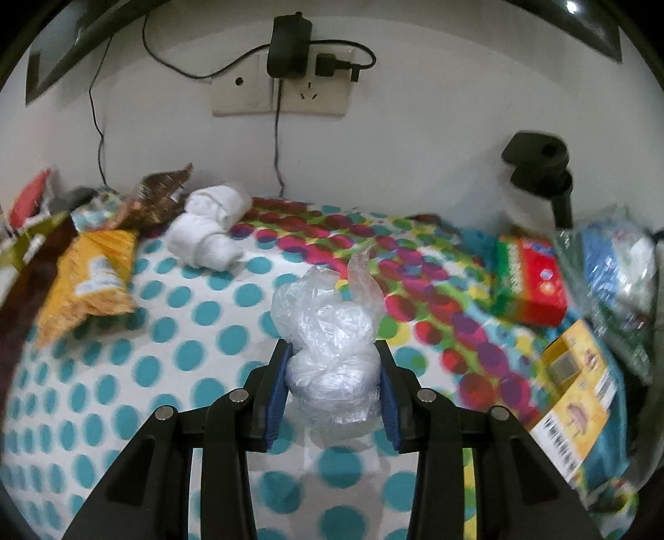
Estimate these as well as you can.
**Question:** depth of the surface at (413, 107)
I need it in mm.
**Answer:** 223

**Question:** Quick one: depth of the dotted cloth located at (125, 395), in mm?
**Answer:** 117

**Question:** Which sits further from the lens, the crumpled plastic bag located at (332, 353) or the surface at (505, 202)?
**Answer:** surface at (505, 202)

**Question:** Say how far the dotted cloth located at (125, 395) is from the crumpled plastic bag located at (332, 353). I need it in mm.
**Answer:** 149

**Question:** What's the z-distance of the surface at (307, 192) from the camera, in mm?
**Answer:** 316

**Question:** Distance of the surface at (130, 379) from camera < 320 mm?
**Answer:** Yes.

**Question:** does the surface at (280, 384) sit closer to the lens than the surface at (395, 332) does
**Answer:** Yes.

